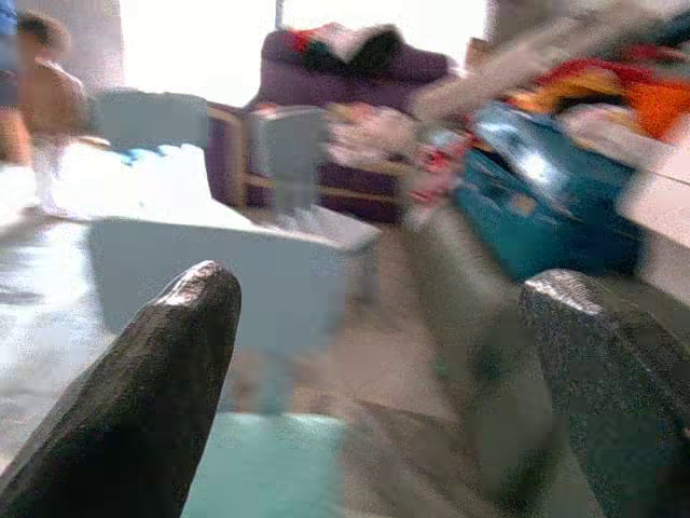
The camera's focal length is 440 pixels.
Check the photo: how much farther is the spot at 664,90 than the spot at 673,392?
Around 77.1 cm.
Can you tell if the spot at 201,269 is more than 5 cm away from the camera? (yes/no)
Yes.
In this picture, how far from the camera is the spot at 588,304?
Around 7.9 cm.
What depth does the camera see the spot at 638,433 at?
Around 6.5 cm.
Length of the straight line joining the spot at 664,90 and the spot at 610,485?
Around 100.9 cm.
